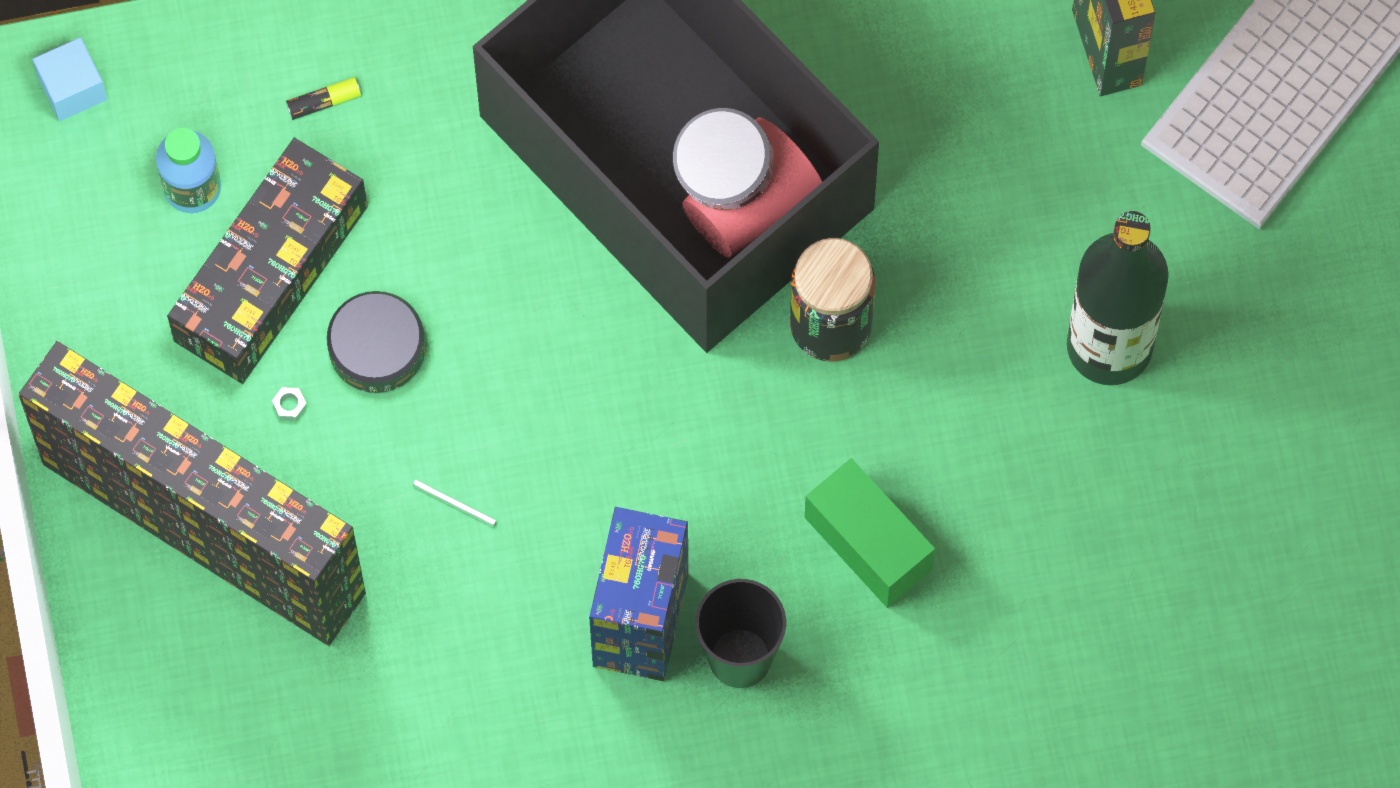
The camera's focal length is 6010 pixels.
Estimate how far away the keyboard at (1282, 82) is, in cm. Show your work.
Real size ≈ 13.1 cm
Opposite edges: (1225, 37), (1339, 127)
Size in pixels = sqrt((1339 - 1225)^2 + (127 - 37)^2) = 145 px
Depth = focal length * real size / size in pixels = 6010 * 13.1 / 145 = 543.0 cm
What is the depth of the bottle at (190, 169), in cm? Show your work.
Real size ≈ 5.0 cm
Opposite edges: (160, 177), (216, 163)
Size in pixels = sqrt((216 - 160)^2 + (177 - 163)^2) = 58 px
Depth = focal length * real size / size in pixels = 6010 * 5.0 / 58 = 518.1 cm
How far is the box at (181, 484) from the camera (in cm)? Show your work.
Real size ≈ 35.0 cm
Opposite edges: (24, 385), (361, 599)
Size in pixels = sqrt((361 - 24)^2 + (599 - 385)^2) = 399 px
Depth = focal length * real size / size in pixels = 6010 * 35.0 / 399 = 527.2 cm
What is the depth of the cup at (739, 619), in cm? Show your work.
Real size ≈ 8.8 cm
Opposite edges: (724, 582), (763, 677)
Size in pixels = sqrt((763 - 724)^2 + (677 - 582)^2) = 103 px
Depth = focal length * real size / size in pixels = 6010 * 8.8 / 103 = 513.5 cm
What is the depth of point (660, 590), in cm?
504.0
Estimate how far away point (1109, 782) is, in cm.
514.7
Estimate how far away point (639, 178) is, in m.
5.317
